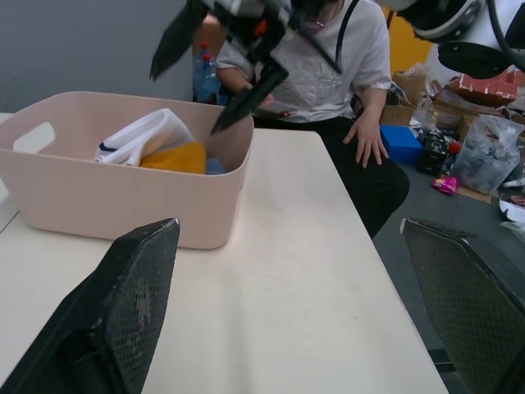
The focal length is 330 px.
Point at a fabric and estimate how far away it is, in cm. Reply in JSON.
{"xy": [186, 158], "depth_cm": 33.7}
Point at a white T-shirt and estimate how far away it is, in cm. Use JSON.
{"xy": [317, 93], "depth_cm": 92.3}
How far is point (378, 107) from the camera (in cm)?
92.6
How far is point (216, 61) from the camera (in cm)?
88.2
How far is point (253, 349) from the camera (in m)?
0.248
